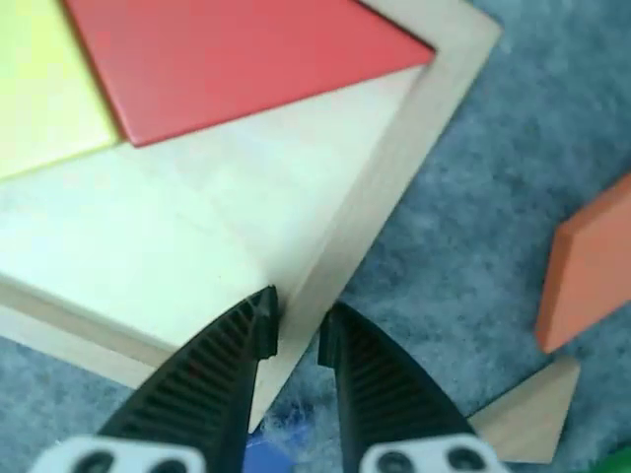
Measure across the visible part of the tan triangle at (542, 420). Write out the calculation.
True size ≈ 2.1 cm
Edge pixels: (519, 384), (557, 442)
Apparent size = √((557 - 519)² + (442 - 384)²) = 69 px
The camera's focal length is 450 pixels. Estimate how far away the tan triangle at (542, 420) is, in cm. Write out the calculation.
Distance from the camera = focal length × true size / apparent size = 450 × 2.1 / 69 = 13.7 cm
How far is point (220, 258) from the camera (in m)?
0.118
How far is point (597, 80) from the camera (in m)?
0.104
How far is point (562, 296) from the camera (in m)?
0.115
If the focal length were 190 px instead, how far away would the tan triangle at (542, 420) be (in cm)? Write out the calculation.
Distance from the camera = focal length × true size / apparent size = 190 × 2.1 / 69 = 5.8 cm
